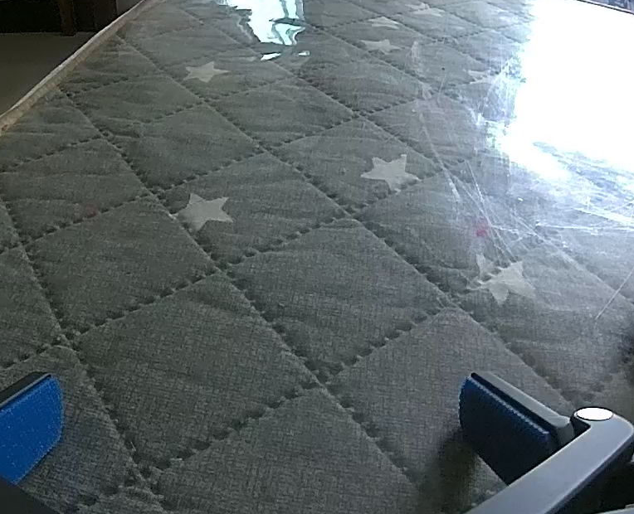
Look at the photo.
* **point x=458, y=113 depth:** 28.1 centimeters
* **point x=116, y=438 z distance from camera:** 14.1 centimeters
* **point x=304, y=136-to-point x=137, y=72 depth gap:** 4.6 centimeters
* **camera-to-point x=174, y=11 distance:** 38.2 centimeters
* **estimated depth of point x=99, y=170:** 23.1 centimeters
